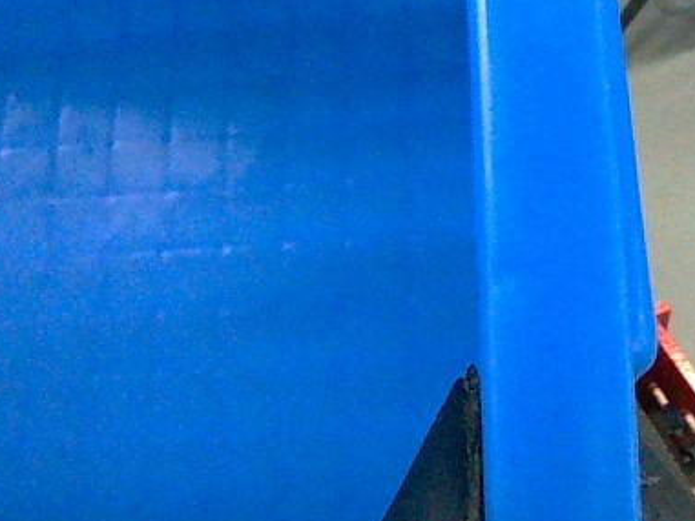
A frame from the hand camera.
Operator: Is the point at (349, 161) more in the foreground than the point at (508, 469)? Answer yes or no.
Robot: no
Operator: How much farther off is the point at (207, 188) than the point at (535, 146)? Round it.
Robot: 19 centimeters
Operator: Kindly provide the distance between the point at (508, 469) and the point at (535, 146). Round it.
Robot: 3 centimeters
Operator: Is the point at (250, 494) or the point at (68, 46) the nearer one?
Robot: the point at (250, 494)
Operator: What depth does the camera see the point at (602, 13) at? Round it.
Robot: 8 centimeters
Operator: Can you measure the point at (68, 46) to the point at (250, 494)? Round it.
Robot: 18 centimeters
